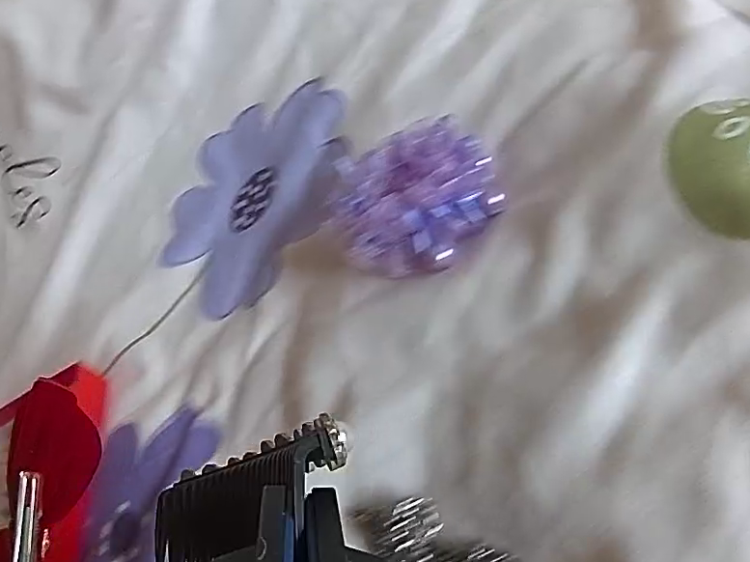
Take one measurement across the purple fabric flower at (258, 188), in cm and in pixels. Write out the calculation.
True size ≈ 14.2 cm
Endpoints: (203, 257), (337, 91)
Size in the image = √((337 − 203)² + (257 − 91)²) = 213 px
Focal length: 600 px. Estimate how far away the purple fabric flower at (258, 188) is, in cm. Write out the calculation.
Distance from the camera = focal length × true size ÷ size in the image = 600 × 14.2 ÷ 213 = 40.0 cm
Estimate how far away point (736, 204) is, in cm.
16.0
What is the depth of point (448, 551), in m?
0.192
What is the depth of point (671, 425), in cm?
15.6
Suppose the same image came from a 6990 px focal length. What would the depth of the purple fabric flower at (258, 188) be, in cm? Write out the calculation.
Distance from the camera = focal length × true size ÷ size in the image = 6990 × 14.2 ÷ 213 = 466.0 cm
